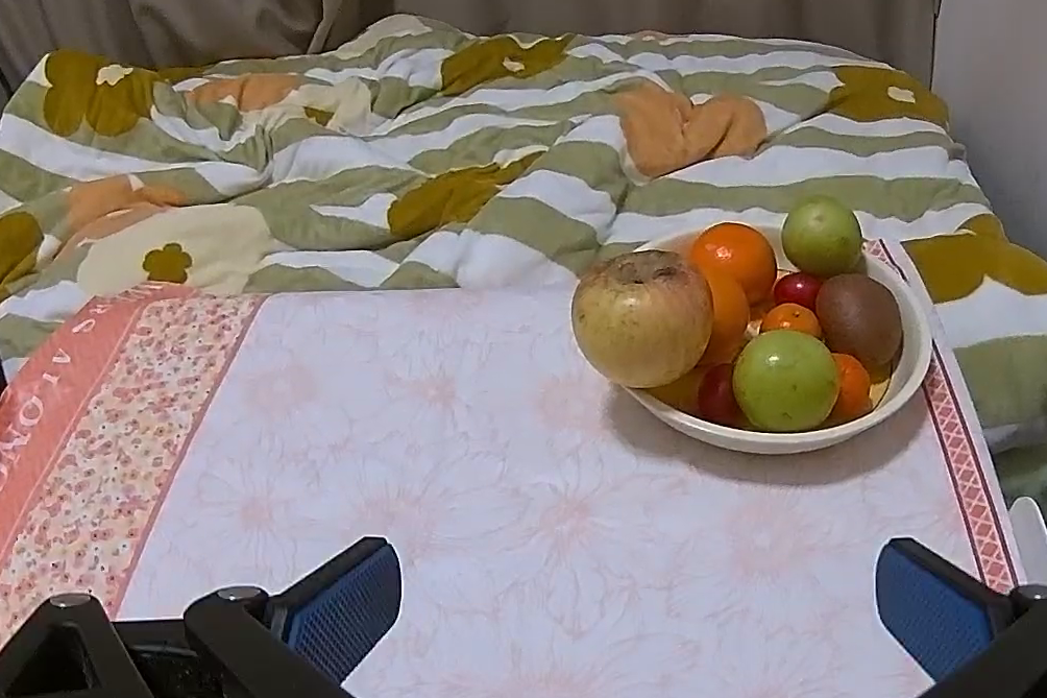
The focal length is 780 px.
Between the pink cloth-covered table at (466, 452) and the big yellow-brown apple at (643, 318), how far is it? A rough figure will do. 13 centimetres
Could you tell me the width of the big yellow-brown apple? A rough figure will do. 7 centimetres
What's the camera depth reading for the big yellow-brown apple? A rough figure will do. 38 centimetres
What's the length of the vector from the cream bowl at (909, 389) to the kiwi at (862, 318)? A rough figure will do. 6 centimetres
